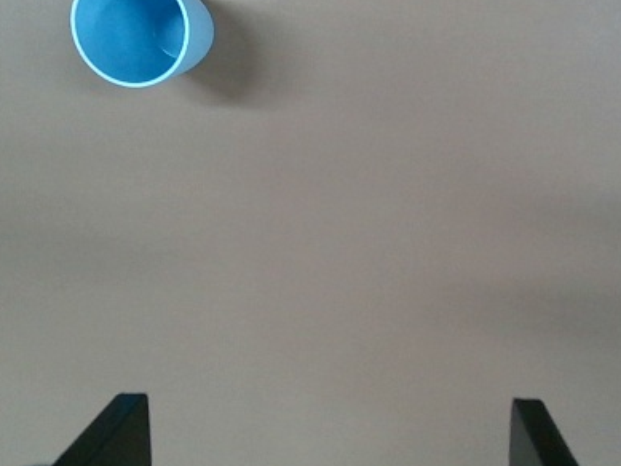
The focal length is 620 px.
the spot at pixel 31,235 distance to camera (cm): 57
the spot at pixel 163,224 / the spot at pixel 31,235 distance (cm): 12
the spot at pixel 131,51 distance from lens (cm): 47
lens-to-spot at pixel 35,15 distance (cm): 52
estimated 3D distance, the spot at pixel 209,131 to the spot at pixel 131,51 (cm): 9
